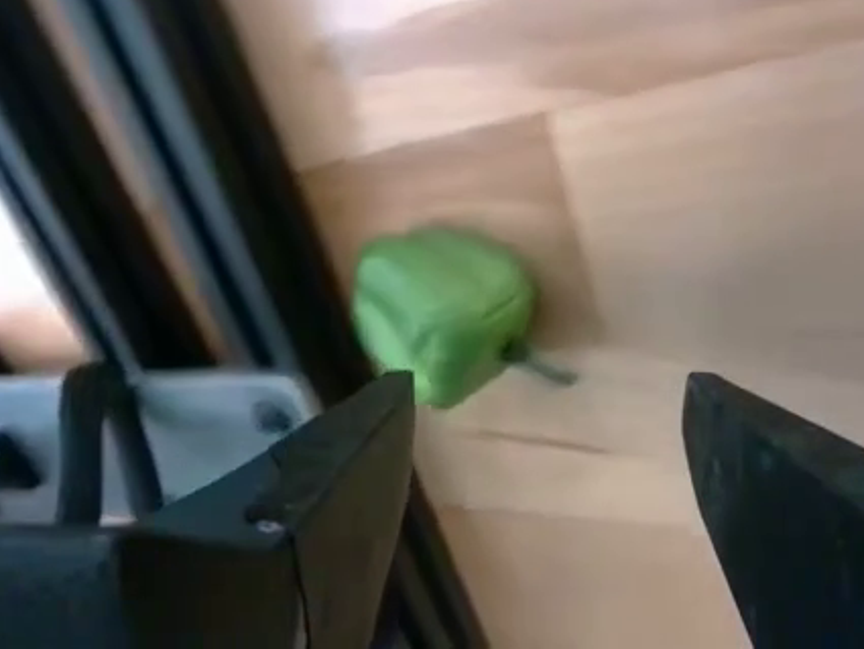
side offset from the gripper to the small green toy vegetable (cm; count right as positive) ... -1.5
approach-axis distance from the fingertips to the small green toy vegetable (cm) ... 2.5
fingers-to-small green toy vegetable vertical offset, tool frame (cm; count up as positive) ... 0.6
